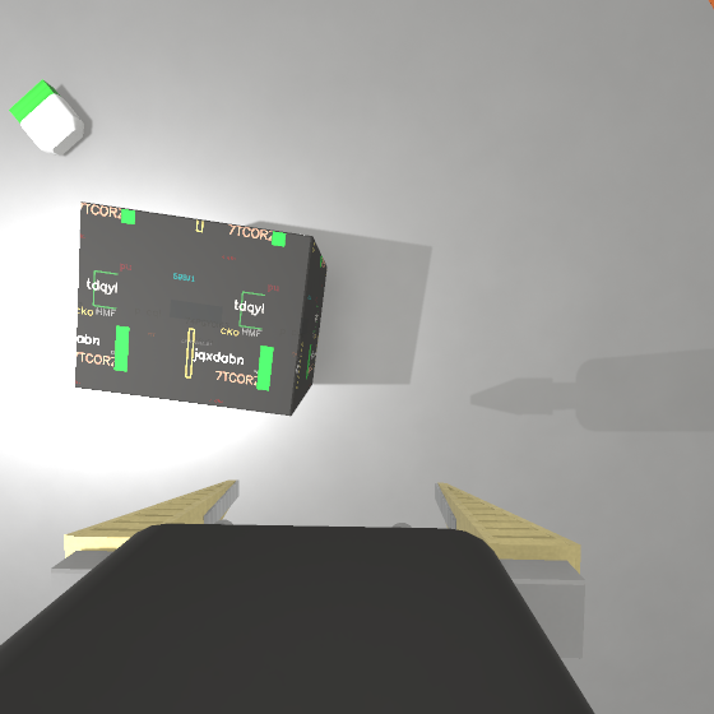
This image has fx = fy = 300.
Comparing the surface at (364, 304) with the box at (196, 310), the nearer to the camera is the box at (196, 310).
Along the camera's viewing axis, the plug at (49, 119) is 201 mm out.
In this image, the depth of the surface at (474, 333) is roughly 232 mm.
The surface at (684, 381) appears at a camera distance of 238 mm.
The camera is separated from the surface at (72, 298) by 225 mm.
The straight-line distance between the surface at (364, 304) and the box at (196, 310) is 119 mm.
The surface at (361, 305) has a depth from the camera of 228 mm.
